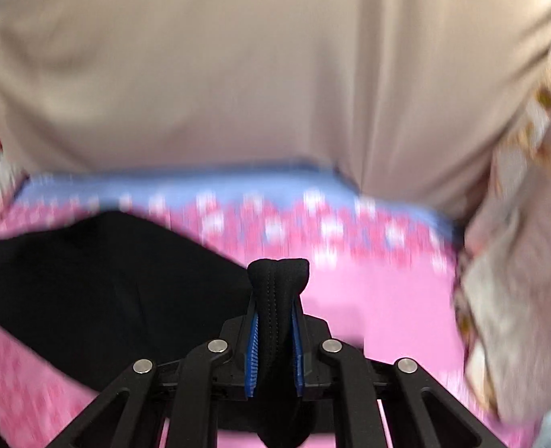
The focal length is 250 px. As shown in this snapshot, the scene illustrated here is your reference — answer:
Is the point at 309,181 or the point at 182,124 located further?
the point at 309,181

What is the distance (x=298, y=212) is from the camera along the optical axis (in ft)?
1.43

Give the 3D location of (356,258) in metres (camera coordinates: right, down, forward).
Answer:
(0.125, 0.052, 0.365)

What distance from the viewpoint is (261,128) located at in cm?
35.8

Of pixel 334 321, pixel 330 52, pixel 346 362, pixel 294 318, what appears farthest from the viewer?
pixel 334 321

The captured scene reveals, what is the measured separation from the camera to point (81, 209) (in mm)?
476

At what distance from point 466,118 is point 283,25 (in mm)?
272

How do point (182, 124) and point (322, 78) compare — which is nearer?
point (322, 78)

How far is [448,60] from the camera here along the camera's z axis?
0.20 meters

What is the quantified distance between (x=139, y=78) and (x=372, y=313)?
47.0 cm

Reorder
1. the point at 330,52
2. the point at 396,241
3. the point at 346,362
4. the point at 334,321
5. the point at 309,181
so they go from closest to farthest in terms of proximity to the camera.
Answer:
the point at 346,362 < the point at 330,52 < the point at 334,321 < the point at 396,241 < the point at 309,181

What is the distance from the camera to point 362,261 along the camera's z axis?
1.184ft

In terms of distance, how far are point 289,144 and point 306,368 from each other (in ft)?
1.18

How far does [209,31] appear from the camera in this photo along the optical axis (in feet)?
0.72

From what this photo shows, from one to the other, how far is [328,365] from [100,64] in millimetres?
444

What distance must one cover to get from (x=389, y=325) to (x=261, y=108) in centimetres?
34.8

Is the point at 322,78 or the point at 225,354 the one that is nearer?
the point at 225,354

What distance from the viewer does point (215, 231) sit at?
416mm

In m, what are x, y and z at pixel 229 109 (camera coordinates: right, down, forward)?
(-0.066, -0.166, 0.326)

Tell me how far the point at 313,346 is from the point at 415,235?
390 millimetres

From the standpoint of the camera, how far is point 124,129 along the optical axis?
0.35m

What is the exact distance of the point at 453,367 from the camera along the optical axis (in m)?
0.24

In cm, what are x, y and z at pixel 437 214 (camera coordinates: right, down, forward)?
(32.7, -2.4, 42.1)
